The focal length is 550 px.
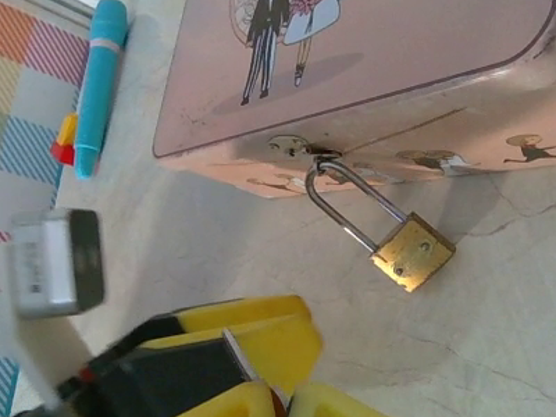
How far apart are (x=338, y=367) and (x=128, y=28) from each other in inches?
22.32

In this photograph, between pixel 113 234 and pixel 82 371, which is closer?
pixel 82 371

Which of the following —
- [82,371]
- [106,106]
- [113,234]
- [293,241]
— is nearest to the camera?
[82,371]

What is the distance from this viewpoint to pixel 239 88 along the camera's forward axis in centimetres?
26.6

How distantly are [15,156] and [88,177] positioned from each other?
239 millimetres

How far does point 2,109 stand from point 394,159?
749 mm

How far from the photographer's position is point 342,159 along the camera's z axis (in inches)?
9.92

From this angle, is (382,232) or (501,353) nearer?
(501,353)

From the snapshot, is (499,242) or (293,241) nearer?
(499,242)

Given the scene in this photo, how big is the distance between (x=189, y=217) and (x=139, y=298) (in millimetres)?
94

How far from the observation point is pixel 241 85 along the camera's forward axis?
26.6 cm

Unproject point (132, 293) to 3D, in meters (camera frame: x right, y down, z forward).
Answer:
(-0.132, 0.078, 0.495)

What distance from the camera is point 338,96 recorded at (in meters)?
0.205

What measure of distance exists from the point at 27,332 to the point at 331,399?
0.539ft

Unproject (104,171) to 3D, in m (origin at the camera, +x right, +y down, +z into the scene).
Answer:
(-0.203, -0.043, 0.636)

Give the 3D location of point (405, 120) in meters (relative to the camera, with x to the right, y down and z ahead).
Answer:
(0.046, -0.032, 0.197)

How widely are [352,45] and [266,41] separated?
0.209 ft

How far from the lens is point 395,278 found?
9.91 inches

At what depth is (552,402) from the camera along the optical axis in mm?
201

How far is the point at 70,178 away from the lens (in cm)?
73.6

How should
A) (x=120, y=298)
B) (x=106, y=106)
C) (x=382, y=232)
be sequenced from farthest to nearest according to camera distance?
1. (x=106, y=106)
2. (x=120, y=298)
3. (x=382, y=232)

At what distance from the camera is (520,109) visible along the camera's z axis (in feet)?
0.568

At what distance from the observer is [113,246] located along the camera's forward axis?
0.559 metres
